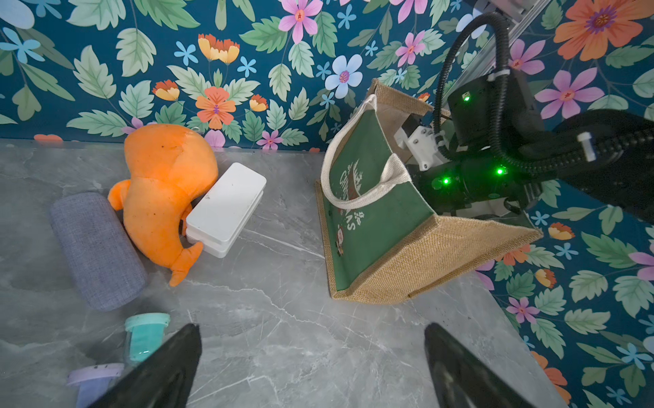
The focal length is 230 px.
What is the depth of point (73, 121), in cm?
36.2
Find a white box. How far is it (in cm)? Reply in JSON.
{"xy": [226, 205], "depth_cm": 34.9}
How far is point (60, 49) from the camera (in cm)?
29.5
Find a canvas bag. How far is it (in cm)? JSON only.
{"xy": [424, 258], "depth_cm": 29.7}
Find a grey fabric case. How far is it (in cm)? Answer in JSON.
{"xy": [95, 247], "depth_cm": 27.1}
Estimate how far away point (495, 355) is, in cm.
46.2
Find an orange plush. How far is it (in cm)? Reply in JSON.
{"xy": [166, 191], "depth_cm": 31.3}
